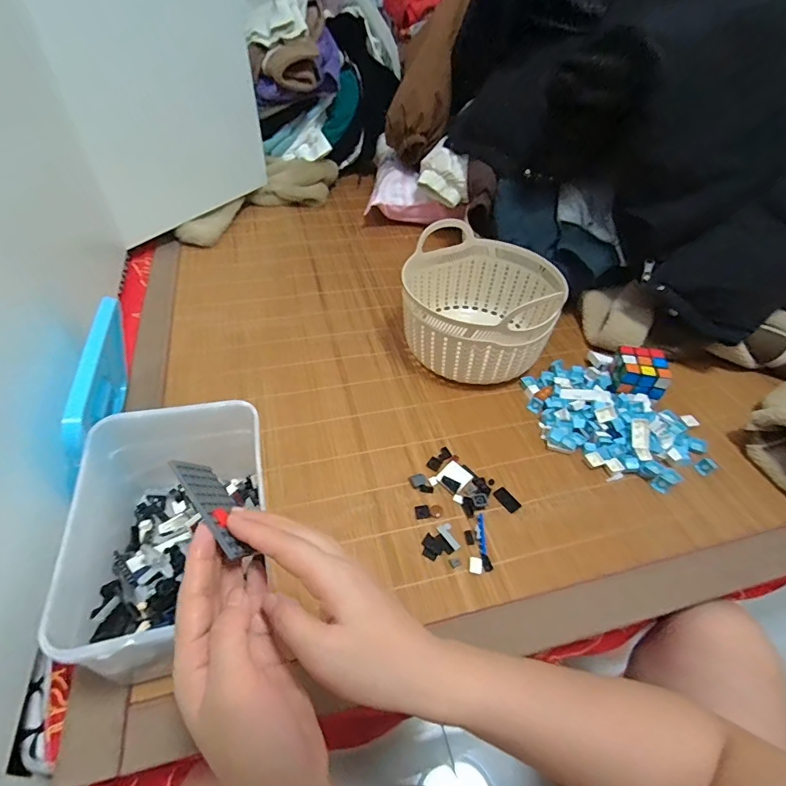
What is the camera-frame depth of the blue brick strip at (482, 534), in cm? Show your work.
Edges: (479, 514), (484, 554)
Physical size across the line of sight: about 4.4 cm
Size in the image = sqrt((484 - 479)^2 + (554 - 514)^2) = 40 px
Focal length: about 450 px
Distance from the camera = focal length * physical size / size in the image = 450 * 4.4 / 40 = 49.5 cm
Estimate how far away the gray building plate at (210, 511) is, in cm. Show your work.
Edges: (187, 462), (248, 556)
Physical size across the line of sight: about 7.7 cm
Size in the image = sqrt((248 - 187)^2 + (556 - 462)^2) = 112 px
Distance from the camera = focal length * physical size / size in the image = 450 * 7.7 / 112 = 30.9 cm
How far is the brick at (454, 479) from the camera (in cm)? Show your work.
Edges: (442, 467), (465, 487)
Physical size across the line of sight: about 3.6 cm
Size in the image = sqrt((465 - 442)^2 + (487 - 467)^2) = 30 px
Distance from the camera = focal length * physical size / size in the image = 450 * 3.6 / 30 = 54.0 cm
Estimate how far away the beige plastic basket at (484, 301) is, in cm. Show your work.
Edges: (400, 271), (549, 340)
Physical size across the line of sight: about 24.1 cm
Size in the image = sqrt((549 - 400)^2 + (340 - 271)^2) = 164 px
Distance from the camera = focal length * physical size / size in the image = 450 * 24.1 / 164 = 66.1 cm
